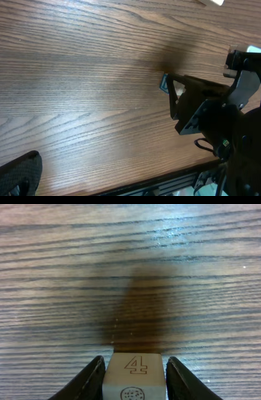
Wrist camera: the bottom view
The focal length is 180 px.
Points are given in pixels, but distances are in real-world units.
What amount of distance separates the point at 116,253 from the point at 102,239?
0.037ft

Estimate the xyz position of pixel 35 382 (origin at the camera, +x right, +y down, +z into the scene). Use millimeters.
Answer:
(-64, 54, 121)

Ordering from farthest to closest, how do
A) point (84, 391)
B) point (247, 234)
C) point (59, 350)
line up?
point (59, 350) → point (247, 234) → point (84, 391)

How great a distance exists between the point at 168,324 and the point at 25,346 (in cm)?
9.3

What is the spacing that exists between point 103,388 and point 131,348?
3.3cm

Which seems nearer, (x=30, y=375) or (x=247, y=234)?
(x=247, y=234)

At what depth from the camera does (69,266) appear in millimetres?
104

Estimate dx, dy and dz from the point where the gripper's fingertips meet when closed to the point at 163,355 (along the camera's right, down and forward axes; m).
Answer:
(0.018, -0.001, 0.015)

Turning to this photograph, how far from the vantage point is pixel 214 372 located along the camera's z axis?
4.29 inches

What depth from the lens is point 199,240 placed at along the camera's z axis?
0.313ft

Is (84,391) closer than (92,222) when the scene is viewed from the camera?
Yes

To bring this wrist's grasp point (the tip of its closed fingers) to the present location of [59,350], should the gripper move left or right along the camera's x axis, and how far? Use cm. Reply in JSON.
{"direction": "left", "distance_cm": 4.8}

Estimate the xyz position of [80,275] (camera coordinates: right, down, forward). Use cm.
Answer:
(-2.9, -1.6, 10.5)

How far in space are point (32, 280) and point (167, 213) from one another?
0.088 m

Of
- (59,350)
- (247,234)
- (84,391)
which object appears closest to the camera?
(84,391)

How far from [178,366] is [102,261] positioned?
69 millimetres

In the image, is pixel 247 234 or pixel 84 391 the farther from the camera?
pixel 247 234

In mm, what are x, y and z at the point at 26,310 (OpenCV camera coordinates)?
(-65, 5, 111)

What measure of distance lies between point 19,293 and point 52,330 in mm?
30

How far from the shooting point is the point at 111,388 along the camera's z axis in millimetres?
81

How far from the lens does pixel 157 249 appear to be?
98 mm

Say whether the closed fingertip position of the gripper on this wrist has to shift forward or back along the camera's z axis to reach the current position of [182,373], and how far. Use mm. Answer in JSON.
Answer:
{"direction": "back", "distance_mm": 23}

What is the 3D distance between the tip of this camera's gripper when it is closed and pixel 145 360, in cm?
0.8

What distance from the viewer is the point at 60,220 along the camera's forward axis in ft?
0.327

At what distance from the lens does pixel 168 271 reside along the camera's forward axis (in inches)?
3.94

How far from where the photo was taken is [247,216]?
0.300 feet

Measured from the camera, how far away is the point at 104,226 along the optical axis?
9.8cm
